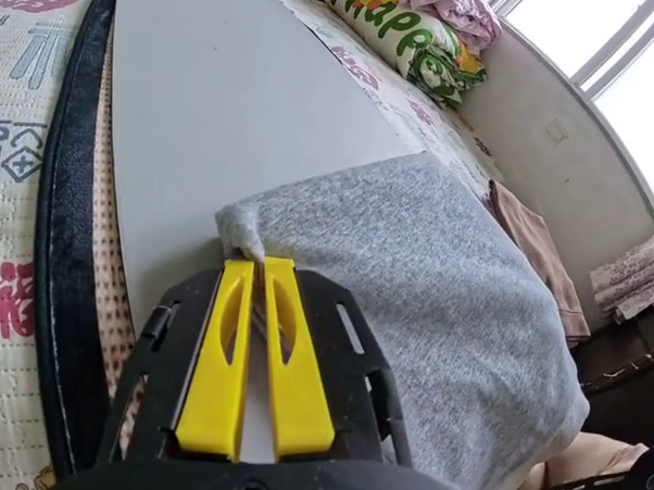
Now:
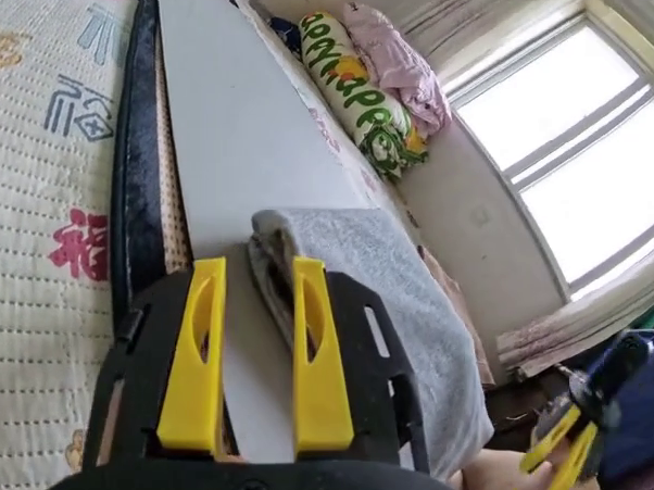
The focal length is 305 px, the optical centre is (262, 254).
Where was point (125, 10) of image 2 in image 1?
[76, 14]
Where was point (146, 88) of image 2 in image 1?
[85, 94]
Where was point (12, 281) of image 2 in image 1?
out of view
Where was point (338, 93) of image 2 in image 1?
[369, 25]
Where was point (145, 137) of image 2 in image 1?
[76, 154]
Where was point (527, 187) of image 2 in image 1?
[598, 94]
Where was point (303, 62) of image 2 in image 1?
[324, 0]
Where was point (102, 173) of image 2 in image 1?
[30, 214]
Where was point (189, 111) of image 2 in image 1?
[138, 101]
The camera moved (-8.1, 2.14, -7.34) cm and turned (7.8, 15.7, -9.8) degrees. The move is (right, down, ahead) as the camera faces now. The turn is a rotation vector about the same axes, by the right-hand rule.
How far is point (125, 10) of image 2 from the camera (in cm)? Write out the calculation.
Match in image 1: (76, 14)
Lens distortion: too large to triangulate
Depth ≈ 35.9 cm
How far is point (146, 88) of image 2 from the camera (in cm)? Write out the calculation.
Match in image 1: (85, 94)
Lens distortion: too large to triangulate
Depth ≈ 28.1 cm
